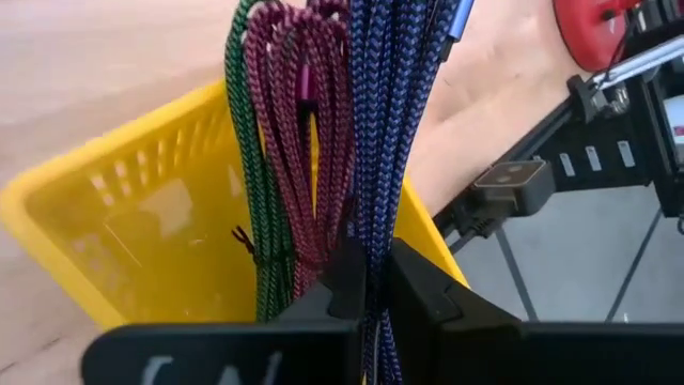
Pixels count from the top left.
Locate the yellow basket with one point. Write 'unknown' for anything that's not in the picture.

column 139, row 235

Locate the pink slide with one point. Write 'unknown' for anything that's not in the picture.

unknown

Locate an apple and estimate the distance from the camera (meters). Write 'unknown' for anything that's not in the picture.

unknown

